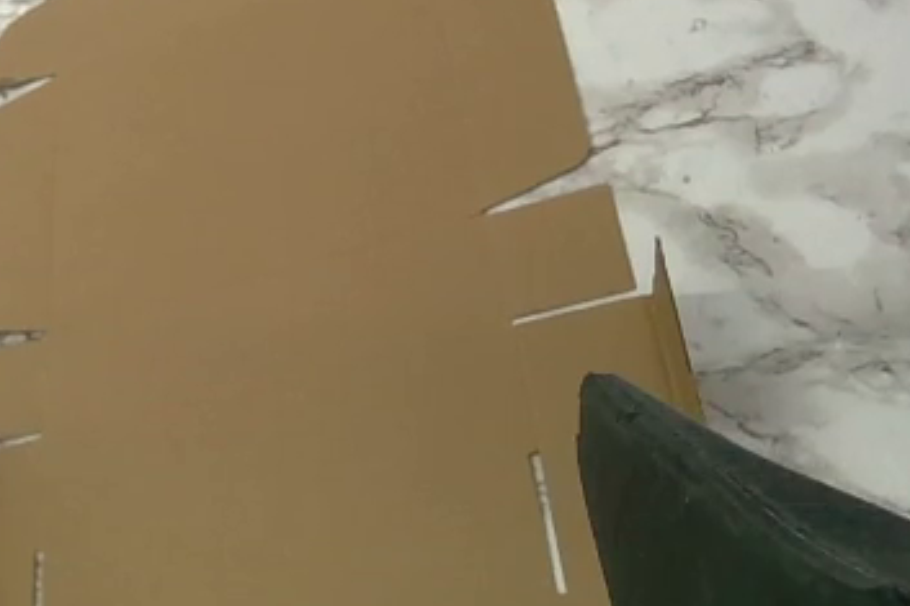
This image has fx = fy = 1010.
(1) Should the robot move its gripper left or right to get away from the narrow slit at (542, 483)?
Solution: left
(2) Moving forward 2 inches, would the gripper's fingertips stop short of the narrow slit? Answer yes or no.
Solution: yes
